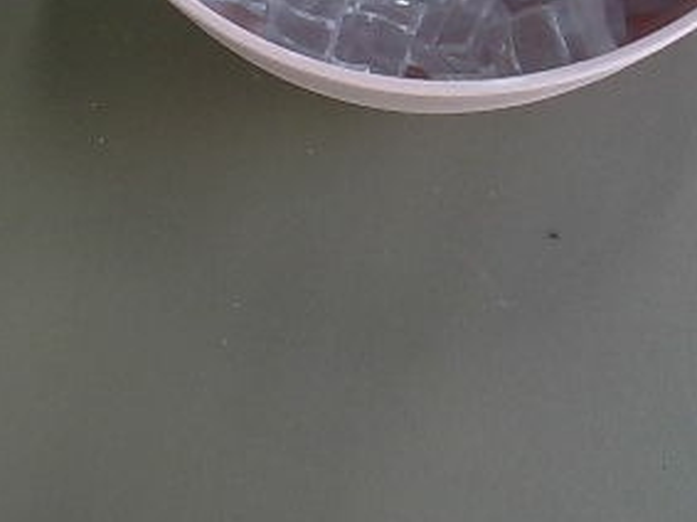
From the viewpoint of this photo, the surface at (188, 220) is 34.5 centimetres away.
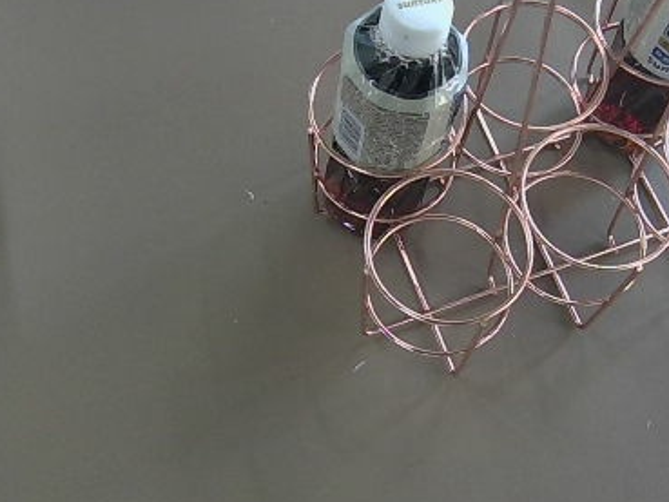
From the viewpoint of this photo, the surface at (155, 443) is 50.4 centimetres away.
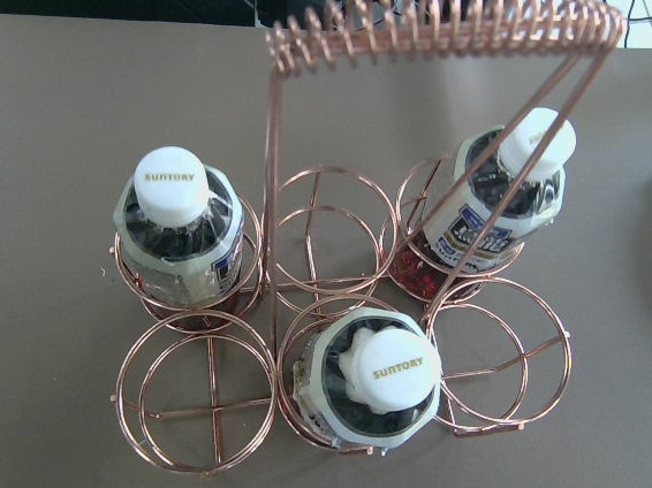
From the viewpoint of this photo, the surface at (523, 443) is 40.9 centimetres away.
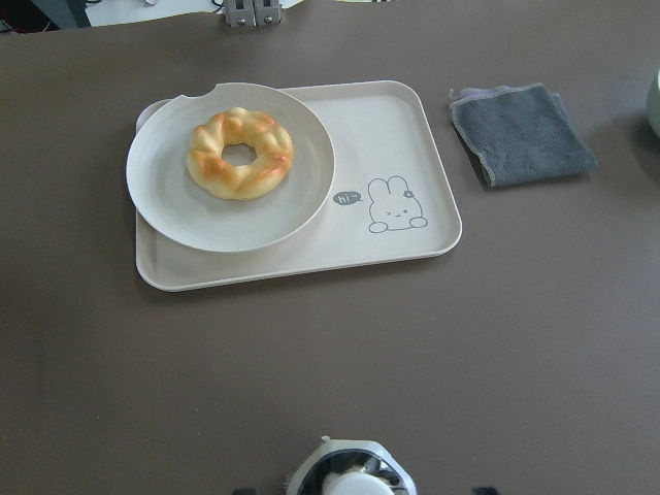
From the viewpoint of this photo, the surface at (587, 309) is 41.9 centimetres away.
